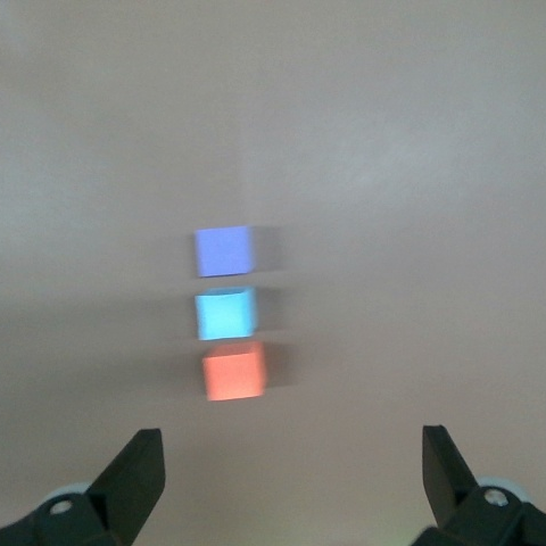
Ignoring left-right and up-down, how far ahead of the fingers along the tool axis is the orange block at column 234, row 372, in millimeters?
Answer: 410 mm
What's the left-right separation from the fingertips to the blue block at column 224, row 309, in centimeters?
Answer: 11.2 cm left
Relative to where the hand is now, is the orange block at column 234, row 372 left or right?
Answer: left
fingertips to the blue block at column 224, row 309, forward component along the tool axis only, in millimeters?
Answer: 404 mm
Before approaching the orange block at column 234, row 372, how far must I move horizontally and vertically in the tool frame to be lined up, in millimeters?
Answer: 101 mm left and 118 mm down
